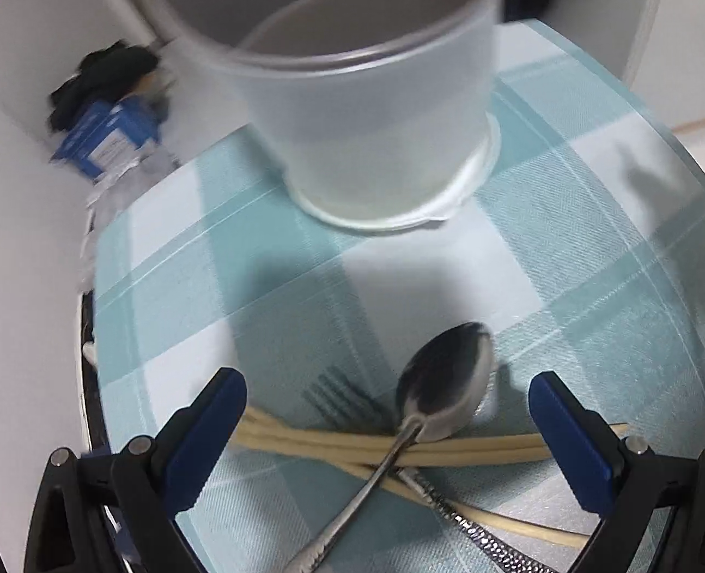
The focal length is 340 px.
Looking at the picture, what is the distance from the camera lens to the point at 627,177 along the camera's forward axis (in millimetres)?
159

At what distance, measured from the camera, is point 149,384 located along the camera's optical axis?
20.4 cm

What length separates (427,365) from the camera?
156 mm

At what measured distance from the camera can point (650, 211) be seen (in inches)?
5.85

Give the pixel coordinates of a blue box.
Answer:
[108,133]

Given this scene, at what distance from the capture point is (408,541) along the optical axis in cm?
13.7

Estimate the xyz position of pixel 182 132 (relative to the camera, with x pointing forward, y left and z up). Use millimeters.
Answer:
(1018, 630, 548)

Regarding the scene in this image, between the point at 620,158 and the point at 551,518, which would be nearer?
the point at 551,518

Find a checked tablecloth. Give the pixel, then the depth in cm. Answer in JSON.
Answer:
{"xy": [603, 247], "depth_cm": 15.4}

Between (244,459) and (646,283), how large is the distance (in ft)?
0.850

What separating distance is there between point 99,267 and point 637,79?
0.682 meters

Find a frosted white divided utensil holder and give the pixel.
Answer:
[364, 89]

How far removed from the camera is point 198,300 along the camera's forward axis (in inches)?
8.35

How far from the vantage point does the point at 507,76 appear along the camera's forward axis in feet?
0.681

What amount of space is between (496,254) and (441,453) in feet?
0.358

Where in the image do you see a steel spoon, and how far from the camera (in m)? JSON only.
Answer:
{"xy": [443, 384], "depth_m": 0.148}

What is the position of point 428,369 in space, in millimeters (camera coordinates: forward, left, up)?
(154, -36, -40)

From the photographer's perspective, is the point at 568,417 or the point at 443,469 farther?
the point at 443,469

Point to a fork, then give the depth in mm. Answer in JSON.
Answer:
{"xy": [342, 400], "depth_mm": 170}

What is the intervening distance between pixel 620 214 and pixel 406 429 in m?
0.180

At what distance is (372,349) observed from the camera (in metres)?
0.174

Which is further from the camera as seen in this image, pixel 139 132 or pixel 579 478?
pixel 139 132
